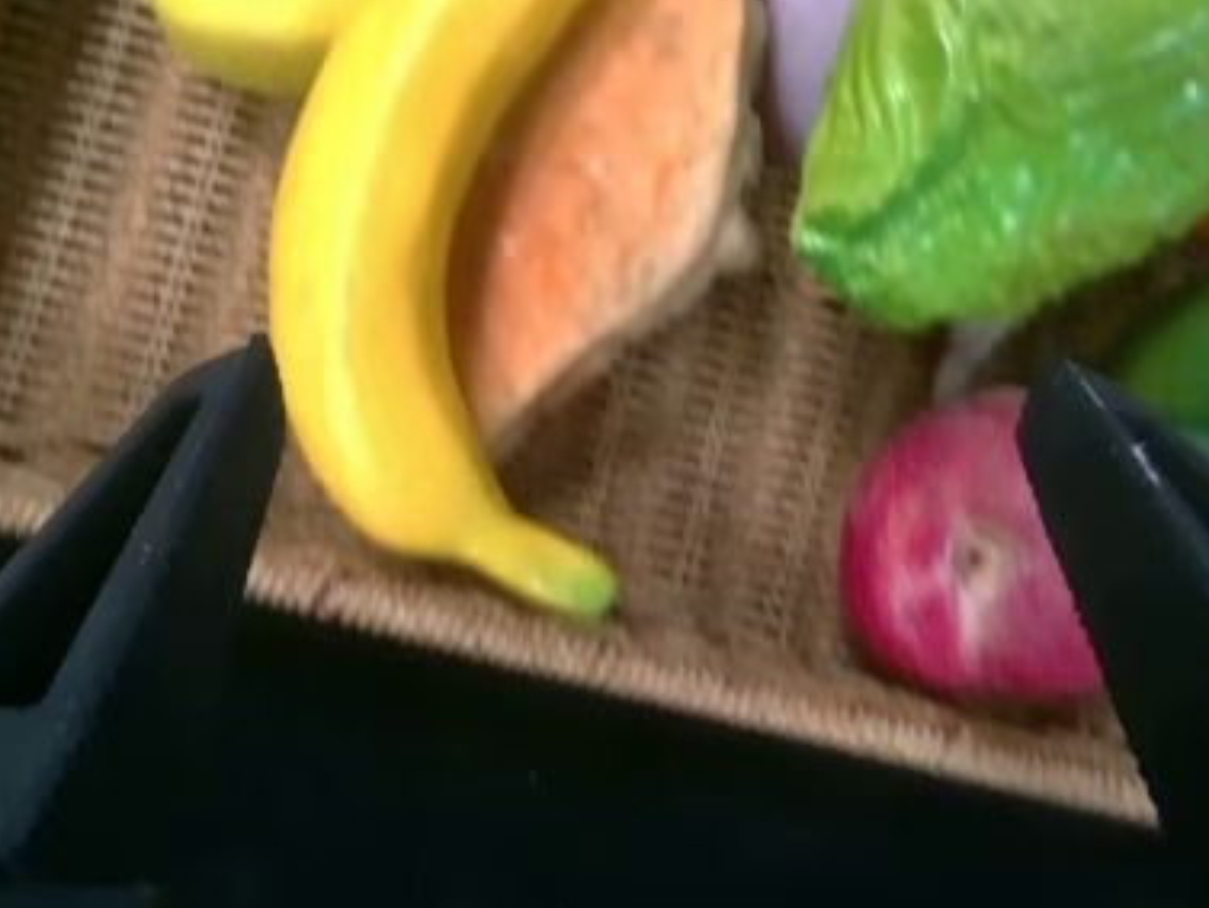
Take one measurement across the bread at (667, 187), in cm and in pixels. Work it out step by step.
True size: about 5.8 cm
Opposite edges: (531, 89), (755, 251)
Size in the image = sqrt((755 - 531)^2 + (251 - 89)^2) = 276 px
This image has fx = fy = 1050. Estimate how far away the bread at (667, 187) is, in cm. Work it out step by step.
Distance from the camera = focal length * true size / size in the image = 1050 * 5.8 / 276 = 22.1 cm
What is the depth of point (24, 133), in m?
0.256
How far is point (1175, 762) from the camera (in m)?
0.096
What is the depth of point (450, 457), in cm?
20.3
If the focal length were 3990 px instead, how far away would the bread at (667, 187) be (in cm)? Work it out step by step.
Distance from the camera = focal length * true size / size in the image = 3990 * 5.8 / 276 = 83.8 cm
